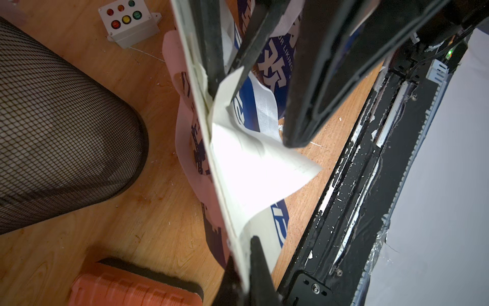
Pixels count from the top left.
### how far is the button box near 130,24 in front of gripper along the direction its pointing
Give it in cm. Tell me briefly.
31.4 cm more.

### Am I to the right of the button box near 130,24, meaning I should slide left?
yep

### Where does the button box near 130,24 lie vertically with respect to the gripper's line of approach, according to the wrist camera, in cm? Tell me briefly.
Moving 13.6 cm up aligns it.

